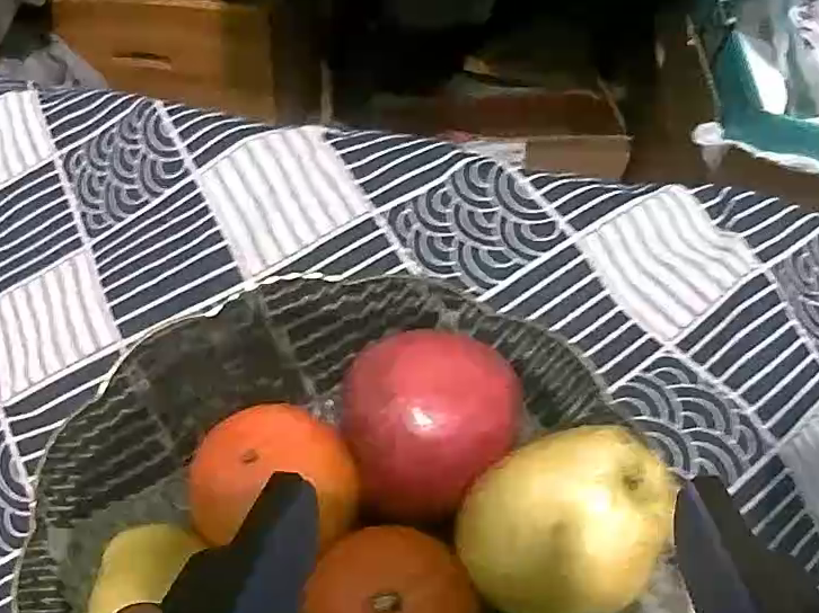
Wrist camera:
<question>Sweeping across the image from its left edge, which of the red apple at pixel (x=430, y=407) or the green-yellow fruit at pixel (x=562, y=533) would the gripper draw level with first?</question>
<answer>The red apple.</answer>
<question>To push the red apple toward the green-yellow fruit at pixel (x=562, y=533), should I put my hand on the right or left side of the red apple, as seen from the camera?</question>
<answer>Left.</answer>
<question>In standard image coordinates, where y grows downward, which of the green-yellow fruit at pixel (x=562, y=533) or the red apple has the larger y value?</question>
<answer>The green-yellow fruit.</answer>
